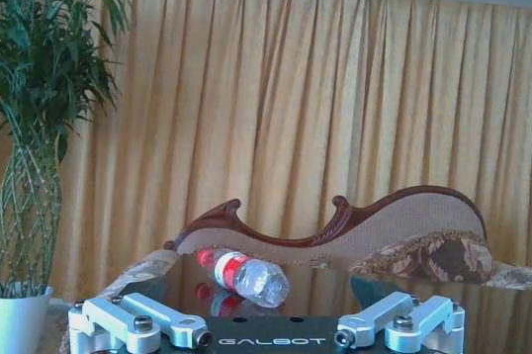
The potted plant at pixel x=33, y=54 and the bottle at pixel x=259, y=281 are 67.2 inches apart.
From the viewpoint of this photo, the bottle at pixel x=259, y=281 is 22.5 inches away.
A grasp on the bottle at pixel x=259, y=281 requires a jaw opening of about 2.2 inches.
